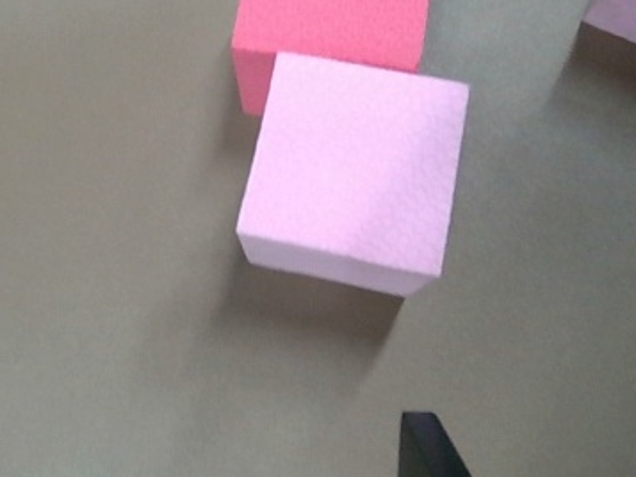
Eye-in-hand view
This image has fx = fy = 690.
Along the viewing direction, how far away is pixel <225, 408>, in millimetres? ~256 mm.
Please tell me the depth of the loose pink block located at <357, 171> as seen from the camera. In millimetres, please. ~210 mm.
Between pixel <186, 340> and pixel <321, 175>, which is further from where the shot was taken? Pixel <186, 340>.
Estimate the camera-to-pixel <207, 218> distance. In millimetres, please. ~268 mm.
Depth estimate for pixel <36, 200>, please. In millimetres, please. ~268 mm.
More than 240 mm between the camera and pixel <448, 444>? No.
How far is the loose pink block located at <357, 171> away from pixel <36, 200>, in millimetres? ~138 mm.
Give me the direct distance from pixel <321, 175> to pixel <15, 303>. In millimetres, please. ~137 mm.
